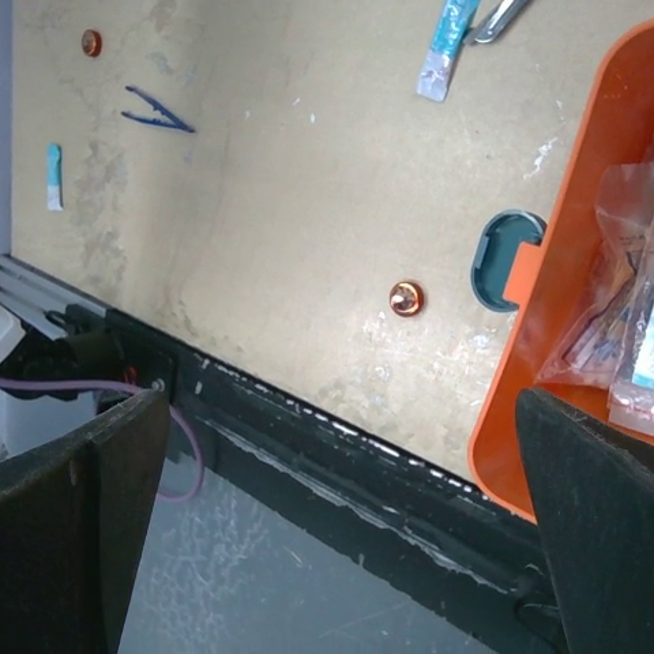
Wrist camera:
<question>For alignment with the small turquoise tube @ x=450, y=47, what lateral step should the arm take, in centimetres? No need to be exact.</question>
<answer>Right by 7 cm</answer>
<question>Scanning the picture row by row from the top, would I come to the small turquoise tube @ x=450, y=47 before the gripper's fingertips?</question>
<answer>Yes</answer>
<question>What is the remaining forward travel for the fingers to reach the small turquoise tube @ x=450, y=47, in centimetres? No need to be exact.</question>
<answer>Approx. 31 cm</answer>
